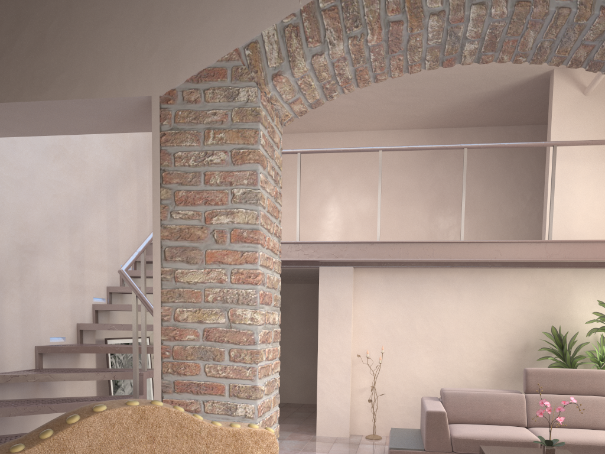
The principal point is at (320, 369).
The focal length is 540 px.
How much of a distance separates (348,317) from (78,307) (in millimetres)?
2922

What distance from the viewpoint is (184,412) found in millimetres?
737

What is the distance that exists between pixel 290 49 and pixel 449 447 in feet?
11.8

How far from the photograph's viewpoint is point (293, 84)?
216 centimetres

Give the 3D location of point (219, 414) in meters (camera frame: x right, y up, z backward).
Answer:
(-0.42, -0.18, -2.21)

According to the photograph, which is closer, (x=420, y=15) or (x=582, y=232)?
(x=420, y=15)

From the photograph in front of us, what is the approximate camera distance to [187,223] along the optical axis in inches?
85.5

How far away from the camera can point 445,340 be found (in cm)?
635

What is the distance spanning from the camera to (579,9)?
189 cm

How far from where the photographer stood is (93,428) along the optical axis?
2.13 feet

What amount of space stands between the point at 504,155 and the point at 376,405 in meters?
4.26

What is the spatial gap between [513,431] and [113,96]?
413 cm

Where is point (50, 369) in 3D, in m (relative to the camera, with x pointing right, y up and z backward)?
(-2.17, 0.01, -4.30)

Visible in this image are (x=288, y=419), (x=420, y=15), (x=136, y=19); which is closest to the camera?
(x=420, y=15)

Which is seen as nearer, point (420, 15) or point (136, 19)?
point (420, 15)

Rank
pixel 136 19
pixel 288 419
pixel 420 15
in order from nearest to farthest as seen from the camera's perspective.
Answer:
1. pixel 420 15
2. pixel 136 19
3. pixel 288 419

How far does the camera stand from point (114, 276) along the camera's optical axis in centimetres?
544

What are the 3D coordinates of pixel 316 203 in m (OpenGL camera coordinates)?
(-0.06, 2.57, -8.24)

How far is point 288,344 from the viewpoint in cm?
909

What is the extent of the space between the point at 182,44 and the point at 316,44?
534mm

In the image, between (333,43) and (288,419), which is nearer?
(333,43)

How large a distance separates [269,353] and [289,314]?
22.2 feet

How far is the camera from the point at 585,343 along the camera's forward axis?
5805mm
